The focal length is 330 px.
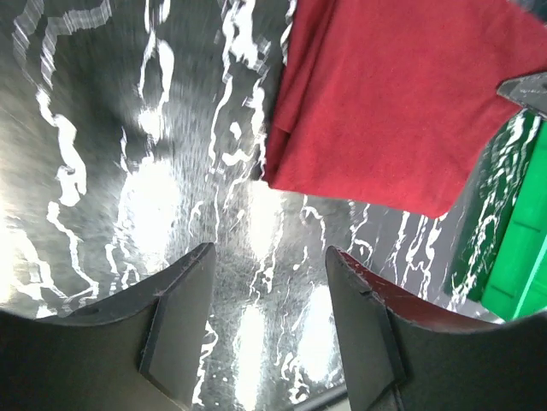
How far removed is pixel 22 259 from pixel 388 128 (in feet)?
0.979

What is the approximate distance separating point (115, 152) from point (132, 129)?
0.018 meters

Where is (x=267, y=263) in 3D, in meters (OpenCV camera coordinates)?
(-0.006, 0.051, 0.310)

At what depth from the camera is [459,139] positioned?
348 millimetres

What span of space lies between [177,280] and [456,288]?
56.5 cm

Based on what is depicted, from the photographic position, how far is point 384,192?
1.085 ft

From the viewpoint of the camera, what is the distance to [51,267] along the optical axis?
21.4cm

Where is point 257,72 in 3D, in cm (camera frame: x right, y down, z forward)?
(-1.3, -10.0, 24.4)

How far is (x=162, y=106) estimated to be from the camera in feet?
0.714

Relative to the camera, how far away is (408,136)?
0.320 metres

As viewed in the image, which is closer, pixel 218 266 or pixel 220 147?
pixel 220 147

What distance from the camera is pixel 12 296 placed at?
0.682 ft

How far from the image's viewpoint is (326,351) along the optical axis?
40.7 cm

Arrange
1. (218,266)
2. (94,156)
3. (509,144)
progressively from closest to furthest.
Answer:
(94,156), (218,266), (509,144)

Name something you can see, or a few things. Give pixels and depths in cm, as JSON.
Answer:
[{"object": "shirt", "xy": [394, 93], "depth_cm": 29.5}]

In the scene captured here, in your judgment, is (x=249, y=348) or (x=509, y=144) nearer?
(x=249, y=348)

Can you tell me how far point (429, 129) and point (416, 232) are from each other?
14.8 centimetres

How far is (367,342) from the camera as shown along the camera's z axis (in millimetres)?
85
